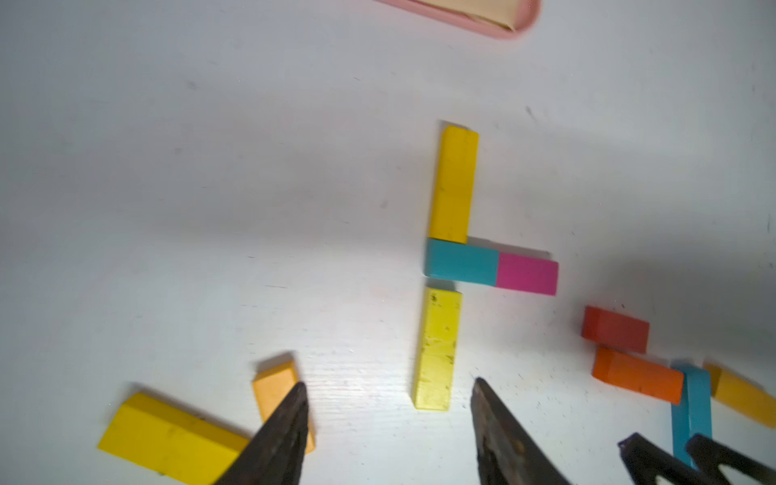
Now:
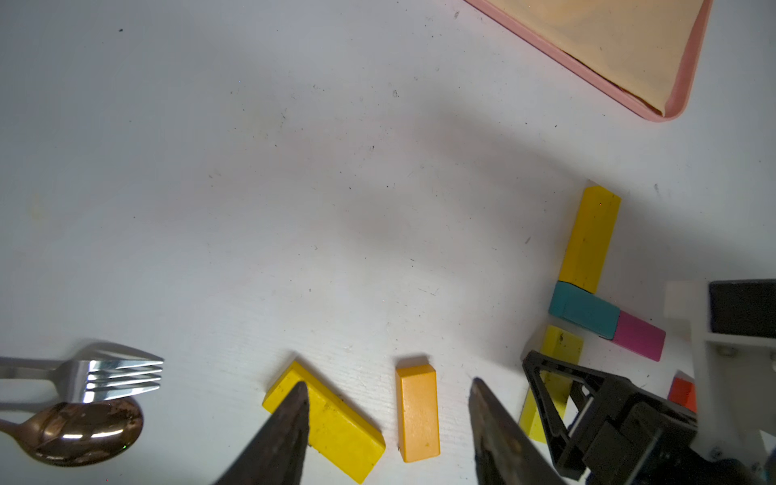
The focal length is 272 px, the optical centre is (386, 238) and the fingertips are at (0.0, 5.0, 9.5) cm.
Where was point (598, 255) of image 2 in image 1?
[462, 200]
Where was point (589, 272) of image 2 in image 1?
[454, 221]
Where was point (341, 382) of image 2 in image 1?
[197, 401]
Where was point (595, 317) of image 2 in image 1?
[469, 267]
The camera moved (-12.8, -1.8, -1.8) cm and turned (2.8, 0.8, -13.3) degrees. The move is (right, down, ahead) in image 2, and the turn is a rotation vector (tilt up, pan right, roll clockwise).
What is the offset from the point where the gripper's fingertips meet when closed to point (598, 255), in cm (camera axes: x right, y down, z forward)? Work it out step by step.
Match in image 1: (462, 200)
Lens distortion: small
Corrected for the turn = (462, 200) rotated by (-2.8, -0.8, 13.3) degrees = (463, 231)
Parallax in x = 463 - 598 = -135 px
Pixels from centre = 463 - 386 = 77 px
Depth = (focal length · move right - pixels from centre · move ahead) / parallax = (272 · (-12.8) - 77 · (-1.8)) / (-135) = (-3481.6 - (-138.6)) / (-135) = -3343 / (-135) = 24.8 cm
Right of the camera = (x - centre x) · depth / focal length = (598 - 386) · 24.8 / 272 = 19.3 cm
Down from the camera = (y - centre y) · depth / focal length = (255 - 238) · 24.8 / 272 = 1.6 cm
Offset = (right, down, depth) - fingertips = (19.3, 1.6, 24.8) - (0.0, 5.0, 9.5) = (19.3, -3.4, 15.3) cm
Between the fingers? no
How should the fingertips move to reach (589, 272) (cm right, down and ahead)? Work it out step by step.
Match in image 1: (454, 221)
Lens distortion: small
Corrected for the turn = (454, 221) rotated by (-2.8, -0.8, 13.3) degrees = (451, 250)
Parallax in x = 451 - 589 = -138 px
Pixels from centre = 451 - 386 = 65 px
Depth = (focal length · move right - pixels from centre · move ahead) / parallax = (272 · (-12.8) - 65 · (-1.8)) / (-138) = (-3481.6 - (-117)) / (-138) = -3364.6 / (-138) = 24.4 cm
Right of the camera ≈ 18.3 cm
Down from the camera ≈ 2.9 cm
Offset = (right, down, depth) - fingertips = (18.3, 2.9, 24.4) - (0.0, 5.0, 9.5) = (18.3, -2.1, 14.9) cm
Between the fingers? no
